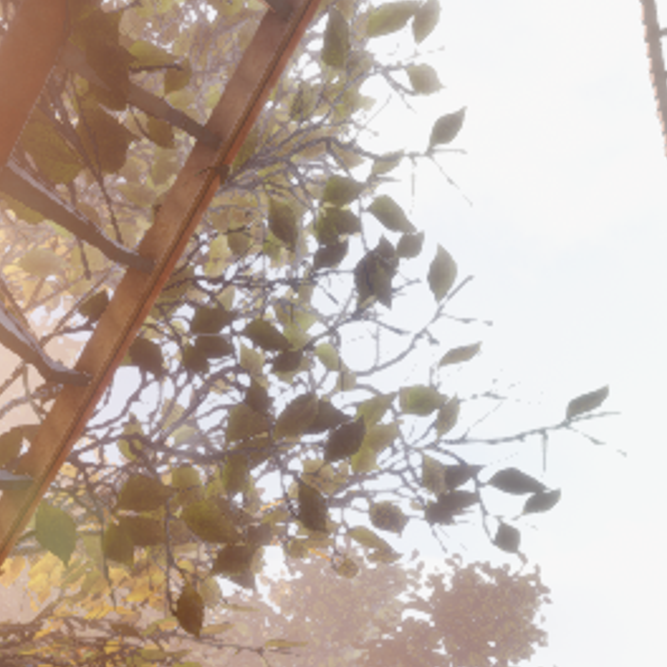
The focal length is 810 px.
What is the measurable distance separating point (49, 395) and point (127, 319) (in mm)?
2996

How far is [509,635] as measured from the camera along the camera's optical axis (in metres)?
58.2

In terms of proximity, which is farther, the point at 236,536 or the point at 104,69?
the point at 236,536

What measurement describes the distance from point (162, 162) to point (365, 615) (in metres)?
69.8

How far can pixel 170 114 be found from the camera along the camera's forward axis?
5054 millimetres

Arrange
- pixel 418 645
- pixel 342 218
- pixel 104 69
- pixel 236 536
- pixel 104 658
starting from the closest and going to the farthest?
pixel 104 69, pixel 342 218, pixel 236 536, pixel 104 658, pixel 418 645

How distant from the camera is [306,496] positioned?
26.4 ft

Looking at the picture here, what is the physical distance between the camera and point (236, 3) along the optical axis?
36.2 ft

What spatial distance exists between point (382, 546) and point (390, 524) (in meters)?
0.84

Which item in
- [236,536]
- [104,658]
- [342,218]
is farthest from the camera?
[104,658]

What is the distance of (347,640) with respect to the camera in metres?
73.4

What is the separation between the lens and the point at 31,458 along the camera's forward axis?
18.7ft

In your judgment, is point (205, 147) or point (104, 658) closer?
point (205, 147)

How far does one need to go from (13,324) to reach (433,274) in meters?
5.45

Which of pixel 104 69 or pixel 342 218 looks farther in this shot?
pixel 342 218

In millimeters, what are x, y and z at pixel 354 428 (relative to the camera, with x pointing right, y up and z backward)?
(169, -941, -7876)

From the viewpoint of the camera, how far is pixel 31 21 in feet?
16.5

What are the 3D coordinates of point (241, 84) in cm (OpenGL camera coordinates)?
(-63, 160, -529)

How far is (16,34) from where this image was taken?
504cm

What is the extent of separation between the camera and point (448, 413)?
953 cm

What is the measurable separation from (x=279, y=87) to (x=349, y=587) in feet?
225

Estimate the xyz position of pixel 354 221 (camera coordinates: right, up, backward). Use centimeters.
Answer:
(14, 89, -665)

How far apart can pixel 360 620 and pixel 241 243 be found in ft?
236
